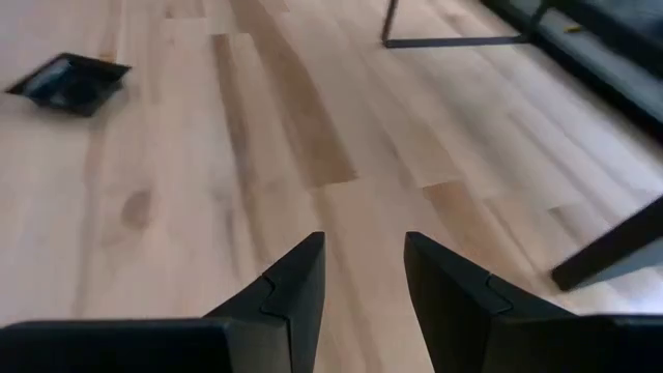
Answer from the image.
Figure out the three-component gripper-frame offset to the small square plate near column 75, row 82. Report lengths in cm. Format: JSON Use signs: + is right and down and forward.
Answer: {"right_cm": -23.0, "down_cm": -4.2, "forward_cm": 19.1}
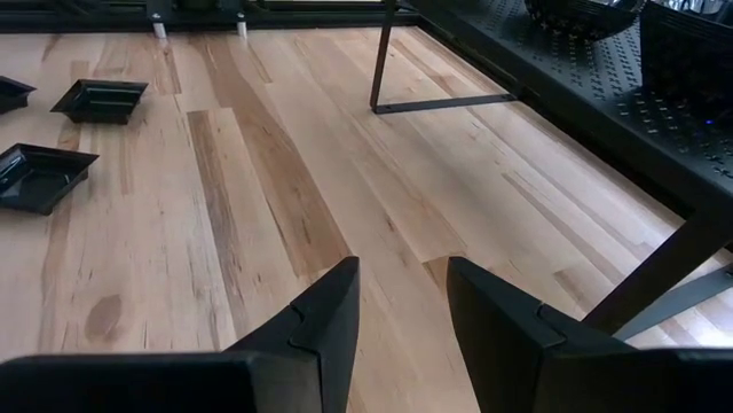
Figure out the three-component gripper-frame offset to the small square plate near column 16, row 91. Report lengths in cm. Format: JSON Count right and down and forward as positive.
Answer: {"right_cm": -34.0, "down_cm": -3.9, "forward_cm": 25.6}
